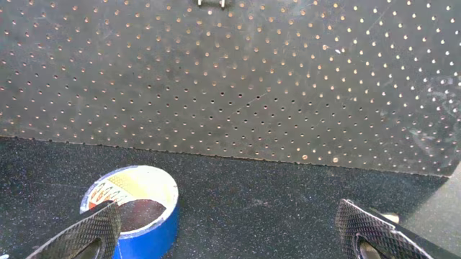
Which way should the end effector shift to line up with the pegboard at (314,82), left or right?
I'd say right.
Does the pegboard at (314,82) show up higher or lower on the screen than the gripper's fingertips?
In the photo, the pegboard at (314,82) appears higher than the gripper's fingertips.
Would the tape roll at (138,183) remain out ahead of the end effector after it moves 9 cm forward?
yes
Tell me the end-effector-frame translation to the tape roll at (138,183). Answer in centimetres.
Shift 10.9 cm to the left, 11.0 cm down and 13.8 cm forward.
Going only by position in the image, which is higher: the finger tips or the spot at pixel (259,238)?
The finger tips are higher in the image.
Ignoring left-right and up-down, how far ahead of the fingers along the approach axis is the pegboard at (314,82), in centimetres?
Close to 25.1 cm.
